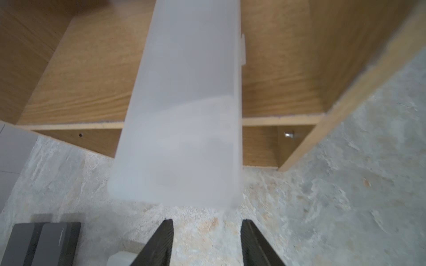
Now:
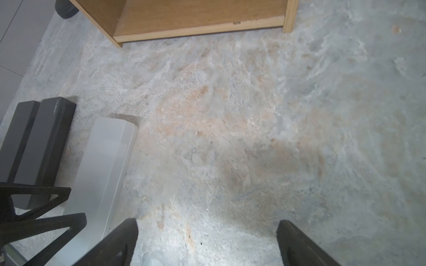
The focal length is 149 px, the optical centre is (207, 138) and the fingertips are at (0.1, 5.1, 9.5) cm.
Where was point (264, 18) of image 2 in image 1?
[261, 166]
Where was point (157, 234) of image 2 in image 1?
out of view
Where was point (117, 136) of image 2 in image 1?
out of view
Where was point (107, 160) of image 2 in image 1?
out of view
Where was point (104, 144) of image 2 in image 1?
out of view
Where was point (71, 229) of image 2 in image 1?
out of view
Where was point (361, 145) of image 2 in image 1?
out of view
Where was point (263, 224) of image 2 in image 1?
out of view
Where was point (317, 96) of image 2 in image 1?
[318, 242]
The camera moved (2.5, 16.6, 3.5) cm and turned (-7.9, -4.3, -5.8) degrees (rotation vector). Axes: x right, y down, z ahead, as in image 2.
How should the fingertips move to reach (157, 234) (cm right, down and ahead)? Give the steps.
In image 1: out of view, so can't triangulate
Estimated depth ~ 19.6 cm
Right of the camera ~ -6.5 cm
Down from the camera ~ 11.7 cm
Offset = (right, down, depth) - fingertips = (-6.5, 11.7, 19.6) - (0.1, 5.1, 9.5) = (-6.6, 6.6, 10.1) cm
Between the fingers? no
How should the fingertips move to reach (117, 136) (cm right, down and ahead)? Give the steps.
In image 1: out of view, so can't triangulate
Estimated depth ~ 24.8 cm
Right of the camera = (x - centre x) * depth / focal length = (117 - 207) * 24.8 / 149 = -15.0 cm
Down from the camera = (y - centre y) * depth / focal length = (136 - 138) * 24.8 / 149 = -0.3 cm
Offset = (right, down, depth) - fingertips = (-15.0, -0.3, 24.8) - (0.1, 5.1, 9.5) = (-15.1, -5.4, 15.3) cm
Between the fingers? no
